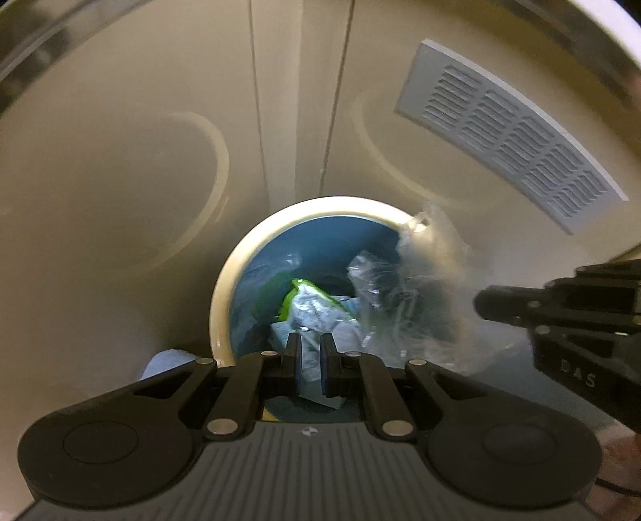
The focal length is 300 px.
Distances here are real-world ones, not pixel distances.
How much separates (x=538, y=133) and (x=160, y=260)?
340mm

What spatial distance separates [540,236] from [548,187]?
0.235 ft

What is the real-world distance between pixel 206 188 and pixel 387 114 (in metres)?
0.184

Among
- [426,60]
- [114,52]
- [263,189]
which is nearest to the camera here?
[114,52]

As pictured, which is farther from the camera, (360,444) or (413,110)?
(413,110)

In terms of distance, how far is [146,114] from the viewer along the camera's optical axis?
0.462ft

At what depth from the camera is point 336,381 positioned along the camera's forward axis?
3.82 inches

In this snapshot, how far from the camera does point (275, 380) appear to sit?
97 mm

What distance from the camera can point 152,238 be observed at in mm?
212

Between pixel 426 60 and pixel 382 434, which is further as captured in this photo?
pixel 426 60

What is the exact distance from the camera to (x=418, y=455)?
5.0cm

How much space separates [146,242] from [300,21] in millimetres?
235

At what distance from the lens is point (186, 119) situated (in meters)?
0.174

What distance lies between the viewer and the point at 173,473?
0.042 m

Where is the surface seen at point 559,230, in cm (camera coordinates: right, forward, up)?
(26.2, 23.1, 4.0)

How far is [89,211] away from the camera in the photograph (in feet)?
0.460

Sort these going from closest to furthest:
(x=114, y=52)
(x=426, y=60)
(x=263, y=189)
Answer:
(x=114, y=52) < (x=426, y=60) < (x=263, y=189)

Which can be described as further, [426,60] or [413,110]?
[413,110]

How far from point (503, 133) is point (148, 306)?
0.357 meters

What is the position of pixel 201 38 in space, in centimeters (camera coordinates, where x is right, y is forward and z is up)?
(-6.7, 13.7, 14.3)

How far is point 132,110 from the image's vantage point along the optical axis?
0.129m

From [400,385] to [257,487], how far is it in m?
0.060

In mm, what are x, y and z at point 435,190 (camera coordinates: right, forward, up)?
(141, 307, 88)
